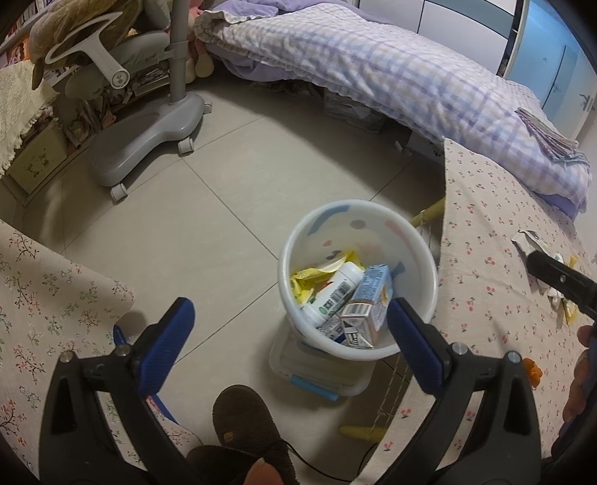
How far do you reckon the surface at (194,166) is from the surface at (457,266)? Give it in mm. Just the number.
Answer: 794
Would the surface at (457,266) be farther from the viewpoint than the surface at (312,323)?
Answer: No.
How far is it from the surface at (324,144) over to the surface at (312,323)? Give it in mm. Just the number.
Answer: 696
When you look at this photo, can you tell me which of the two, the surface at (413,392) or the surface at (194,166), is positioned farther away from the camera that took it?
Answer: surface at (194,166)
Tell me how far it is between the surface at (413,392) and the surface at (185,372). Give it in mm. Just the number.
Answer: 464
